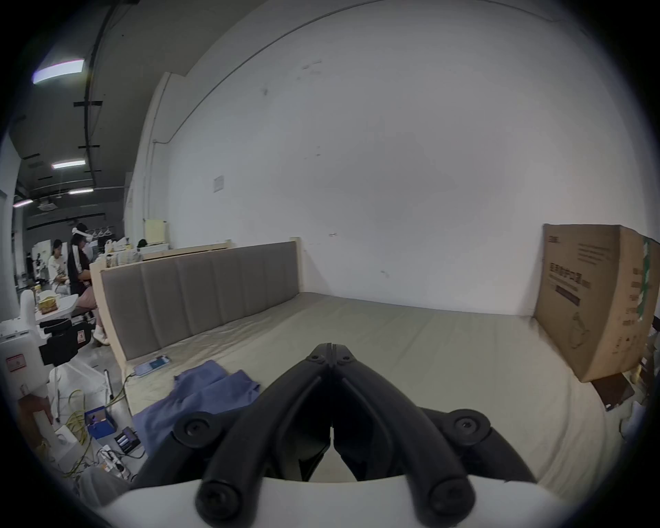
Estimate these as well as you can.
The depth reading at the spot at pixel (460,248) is 86.6 cm.
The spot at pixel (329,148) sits 113.1 cm from the camera.
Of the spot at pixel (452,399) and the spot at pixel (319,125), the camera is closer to the spot at pixel (452,399).
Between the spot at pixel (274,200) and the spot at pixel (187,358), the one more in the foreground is the spot at pixel (187,358).
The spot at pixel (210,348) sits 61.3 cm from the camera.
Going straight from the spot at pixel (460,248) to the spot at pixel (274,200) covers 130.0 cm.
